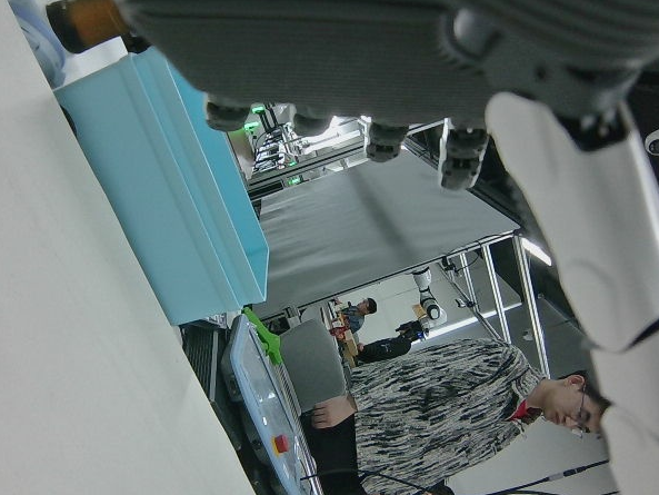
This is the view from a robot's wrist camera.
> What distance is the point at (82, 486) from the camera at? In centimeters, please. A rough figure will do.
The camera is 36 cm from the point at (82, 486).
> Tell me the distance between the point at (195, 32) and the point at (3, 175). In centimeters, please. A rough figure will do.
They're about 40 cm apart.
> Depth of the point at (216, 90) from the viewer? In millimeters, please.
It's 91 mm away.
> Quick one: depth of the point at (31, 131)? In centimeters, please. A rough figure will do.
Estimated at 47 cm.
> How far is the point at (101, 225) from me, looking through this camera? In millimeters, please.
Looks like 544 mm.
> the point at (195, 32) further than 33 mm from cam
yep
